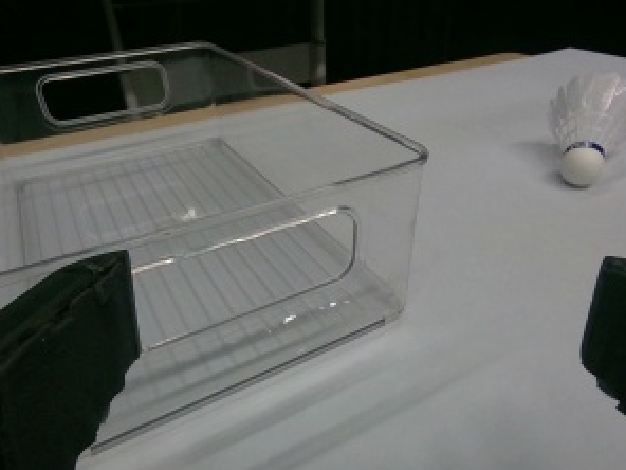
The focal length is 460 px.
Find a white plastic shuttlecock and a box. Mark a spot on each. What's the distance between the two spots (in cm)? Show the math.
White plastic shuttlecock: pixel (595, 111), depth ≈ 31.1 cm
Box: pixel (157, 153), depth ≈ 36.0 cm
Offset across the image ≈ 31.6 cm
Depth offset = 36.0 − 31.1 = 4.9 cm
Straight-line distance = √(offset across the image² + depth offset²) = √(31.6² + 4.9²) = 32.0 cm
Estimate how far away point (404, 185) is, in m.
0.164
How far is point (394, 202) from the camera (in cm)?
16.6
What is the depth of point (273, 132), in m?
0.279
